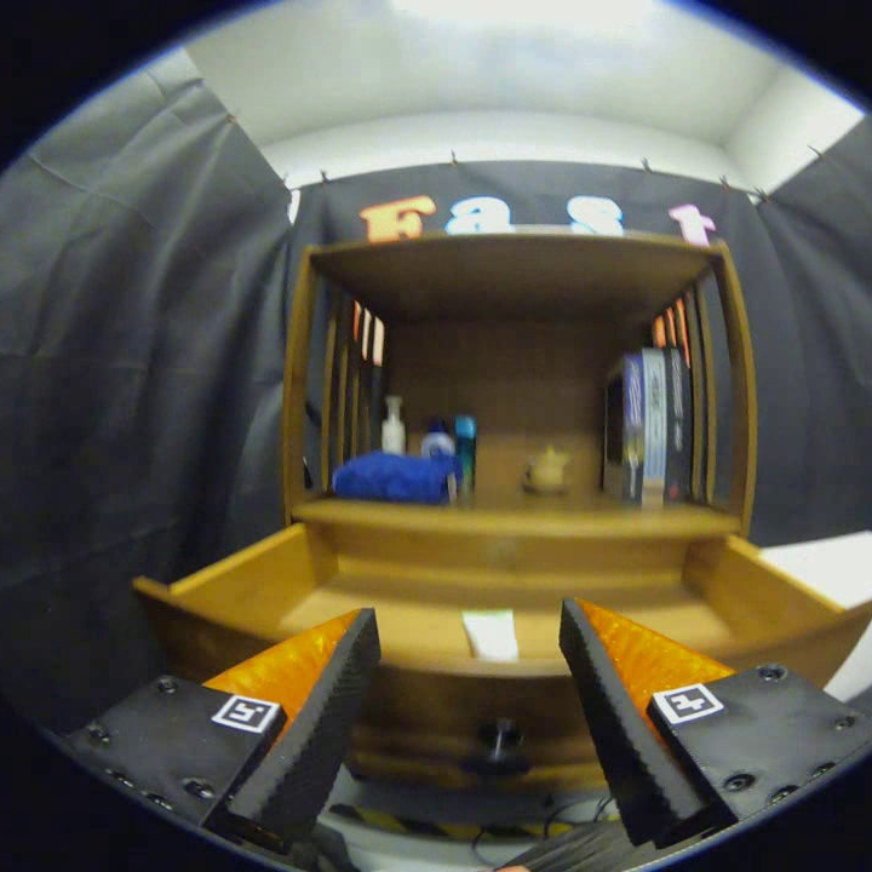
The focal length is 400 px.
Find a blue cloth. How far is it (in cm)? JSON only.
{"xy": [379, 476], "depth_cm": 58.2}
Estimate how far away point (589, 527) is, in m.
0.432
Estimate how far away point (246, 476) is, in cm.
116.4
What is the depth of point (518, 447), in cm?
81.8
